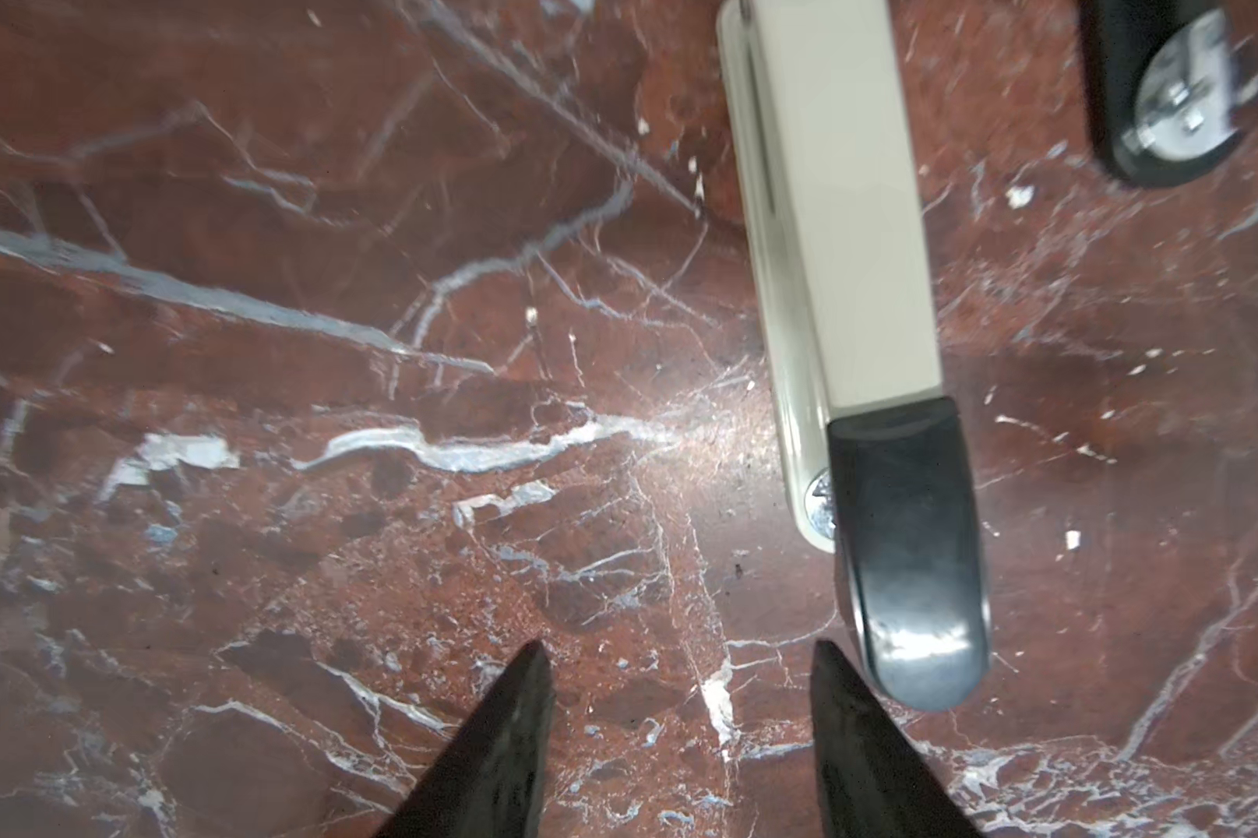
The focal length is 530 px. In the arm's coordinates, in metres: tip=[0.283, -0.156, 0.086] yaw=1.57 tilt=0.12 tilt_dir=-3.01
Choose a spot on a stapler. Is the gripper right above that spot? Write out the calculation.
Stapler: at (876, 470)
Spot straight below the gripper: (677, 450)
Offset right in the picture ≈ 0.039 m
Offset up in the picture ≈ 0.029 m, ignoring height (the point only appears below the landing spot because of the viewpoint)
Picture right, in the arm's axes = (cos(yaw), sin(yaw)) = (cos(1.57), sin(1.57)) = (0.001, 1.000)
Picture up, in the arm's axes = (-sin(yaw), cos(yaw)) = (-1.000, 0.001)
Move = offset right × picture right + offset up × picture up = 0.039 × (0.001, 1.000) + 0.029 × (-1.000, 0.001) = (-0.029, 0.039) m
New position = tip + move = (0.283, -0.156) + (-0.029, 0.039) = (0.254, -0.117) m
Length of the move = √((-0.029)² + 0.039²) = 0.049 m
Lined up (within 0.02 m)? 0.049 ≥ 0.02, so no
